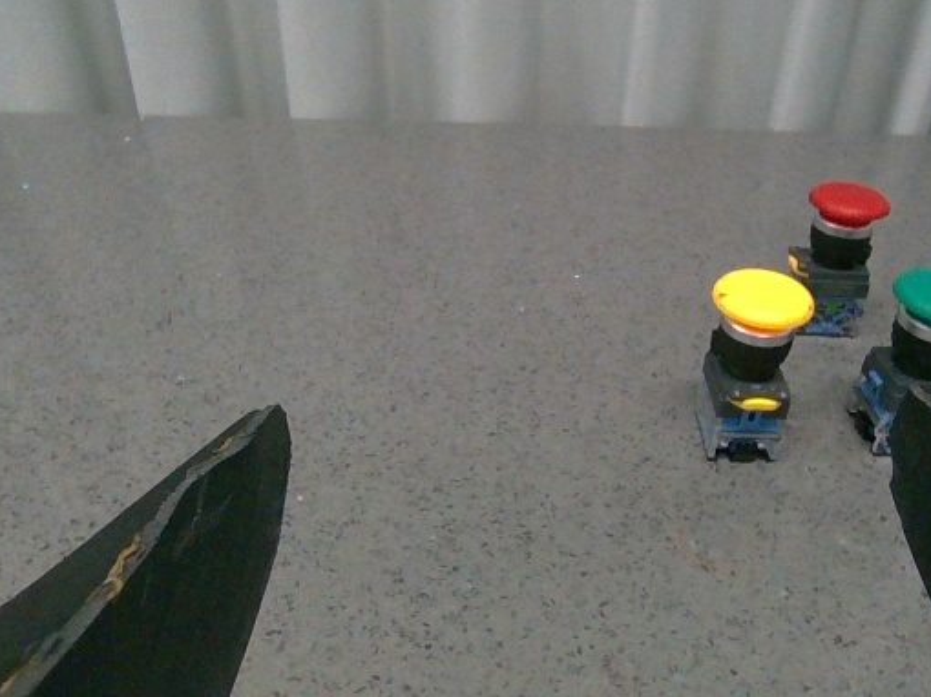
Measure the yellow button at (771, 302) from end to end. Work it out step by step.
Real size ≈ 3.8 cm
Edge pixels: (712, 293), (813, 309)
Apparent size = sqrt((813 - 712)^2 + (309 - 293)^2) = 102 px
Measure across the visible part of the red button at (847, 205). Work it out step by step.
Real size ≈ 3.6 cm
Edge pixels: (813, 205), (889, 205)
Apparent size = 889 - 813 = 76 px
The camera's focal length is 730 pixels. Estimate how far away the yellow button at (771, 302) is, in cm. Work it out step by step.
Depth = focal length * real size / apparent size = 730 * 3.8 / 102 = 27.2 cm
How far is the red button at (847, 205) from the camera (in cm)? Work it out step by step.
Depth = focal length * real size / apparent size = 730 * 3.6 / 76 = 34.6 cm
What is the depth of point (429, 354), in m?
0.365
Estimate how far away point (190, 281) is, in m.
0.426
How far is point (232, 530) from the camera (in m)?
0.082
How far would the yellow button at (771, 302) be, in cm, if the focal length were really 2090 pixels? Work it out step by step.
Depth = focal length * real size / apparent size = 2090 * 3.8 / 102 = 77.9 cm
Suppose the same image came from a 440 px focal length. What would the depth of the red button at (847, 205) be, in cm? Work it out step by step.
Depth = focal length * real size / apparent size = 440 * 3.6 / 76 = 20.8 cm
